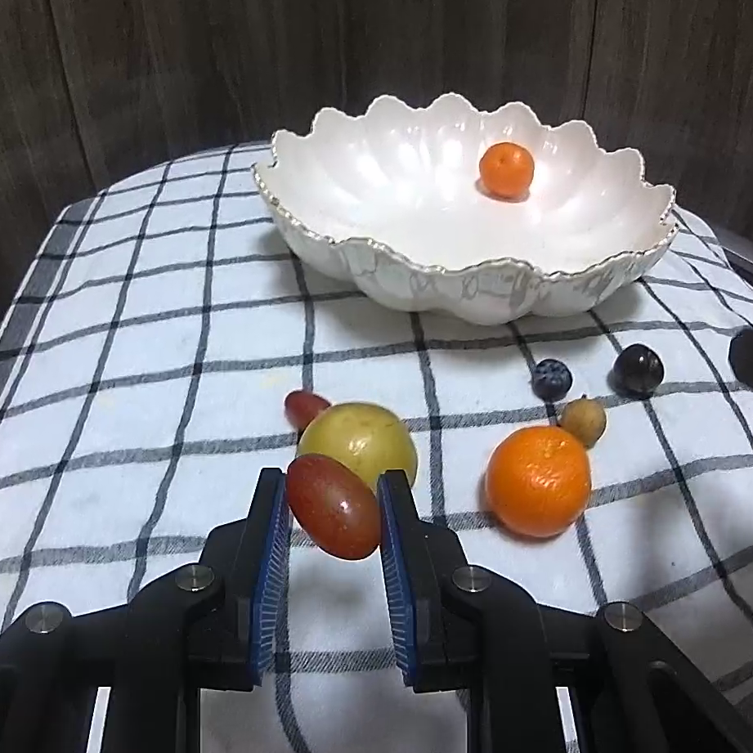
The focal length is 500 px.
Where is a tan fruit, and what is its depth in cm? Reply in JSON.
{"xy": [584, 420], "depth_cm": 20.8}
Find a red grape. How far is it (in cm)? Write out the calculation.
Location: (334, 518)
Edge pixels: (290, 463), (375, 548)
Size in pixels = sqrt((375 - 290)**2 + (548 - 463)**2) = 120 px
Physical size ~ 2.8 cm
Depth = focal length * physical size / size in pixels = 500 * 2.8 / 120 = 11.7 cm
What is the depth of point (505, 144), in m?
0.36
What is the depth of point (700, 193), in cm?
45.6
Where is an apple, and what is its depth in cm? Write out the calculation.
Location: (367, 443)
Edge pixels: (314, 417), (417, 468)
Size in pixels = sqrt((417 - 314)**2 + (468 - 417)**2) = 115 px
Physical size ~ 4.3 cm
Depth = focal length * physical size / size in pixels = 500 * 4.3 / 115 = 18.7 cm
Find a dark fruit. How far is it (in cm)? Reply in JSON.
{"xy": [637, 369], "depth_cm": 22.5}
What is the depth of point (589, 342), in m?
0.27
